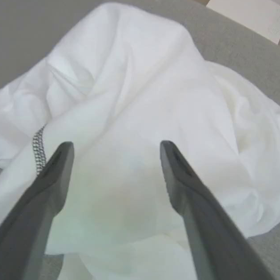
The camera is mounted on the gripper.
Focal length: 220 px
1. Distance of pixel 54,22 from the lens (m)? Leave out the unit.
0.672
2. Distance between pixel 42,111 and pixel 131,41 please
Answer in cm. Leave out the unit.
8.6
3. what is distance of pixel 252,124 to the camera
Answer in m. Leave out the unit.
0.176
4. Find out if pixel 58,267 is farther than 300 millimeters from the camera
nope
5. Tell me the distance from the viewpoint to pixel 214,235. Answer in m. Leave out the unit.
0.068
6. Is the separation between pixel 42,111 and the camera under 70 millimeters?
nope
